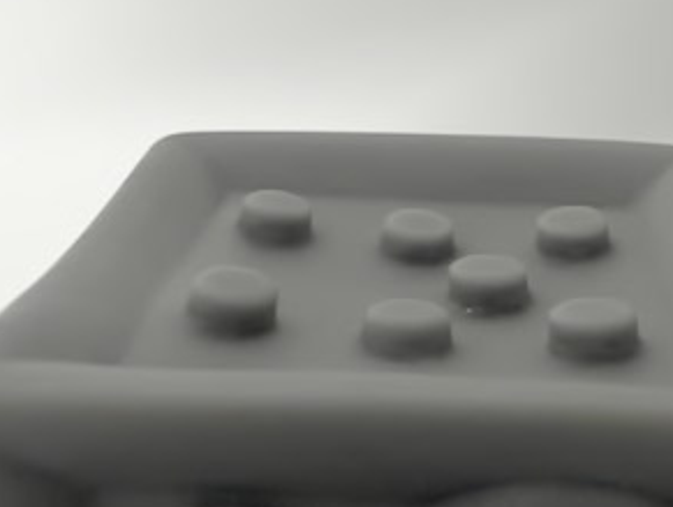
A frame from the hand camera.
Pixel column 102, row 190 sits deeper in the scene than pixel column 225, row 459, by 0.16 meters.
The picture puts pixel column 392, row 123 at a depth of 0.22 meters.
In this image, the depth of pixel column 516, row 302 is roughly 0.08 meters.
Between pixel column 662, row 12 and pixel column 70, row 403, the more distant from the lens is pixel column 662, row 12.
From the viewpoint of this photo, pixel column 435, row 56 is 0.21 meters away.
